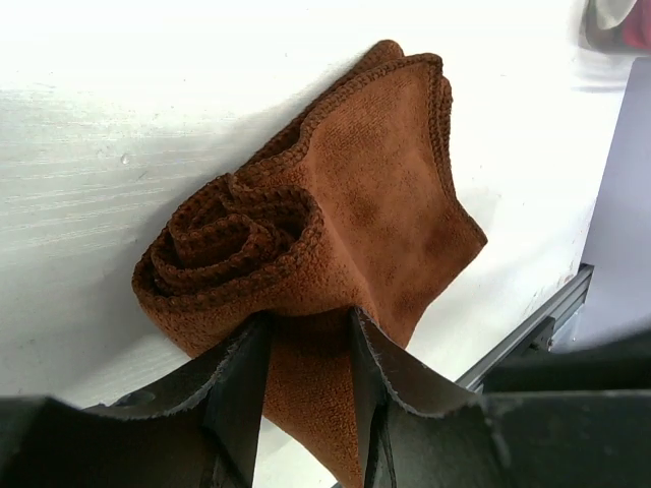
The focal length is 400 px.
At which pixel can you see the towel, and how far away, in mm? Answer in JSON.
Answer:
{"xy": [376, 183], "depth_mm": 193}

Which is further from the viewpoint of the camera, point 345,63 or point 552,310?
point 552,310

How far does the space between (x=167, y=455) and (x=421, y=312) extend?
0.211 meters

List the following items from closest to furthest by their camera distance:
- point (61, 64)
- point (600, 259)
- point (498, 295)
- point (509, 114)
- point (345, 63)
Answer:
point (61, 64) → point (345, 63) → point (509, 114) → point (498, 295) → point (600, 259)

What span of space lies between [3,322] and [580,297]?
30.88 inches

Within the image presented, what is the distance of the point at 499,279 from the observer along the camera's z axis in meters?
0.392

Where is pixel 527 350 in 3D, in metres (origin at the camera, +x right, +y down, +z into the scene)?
(0.246, 0.129, 0.495)

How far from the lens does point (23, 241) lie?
0.111 m

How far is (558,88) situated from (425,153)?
0.246 m

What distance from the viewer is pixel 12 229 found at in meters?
0.108

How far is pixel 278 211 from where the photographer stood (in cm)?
13.4

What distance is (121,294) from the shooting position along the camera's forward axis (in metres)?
0.134

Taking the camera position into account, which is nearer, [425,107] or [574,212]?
[425,107]

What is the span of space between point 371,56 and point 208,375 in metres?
0.155

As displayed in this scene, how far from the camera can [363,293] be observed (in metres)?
0.160

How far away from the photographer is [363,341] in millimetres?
107

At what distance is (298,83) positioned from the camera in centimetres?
16.2

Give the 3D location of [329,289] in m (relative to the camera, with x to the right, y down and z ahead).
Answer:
(-0.001, 0.015, 0.138)
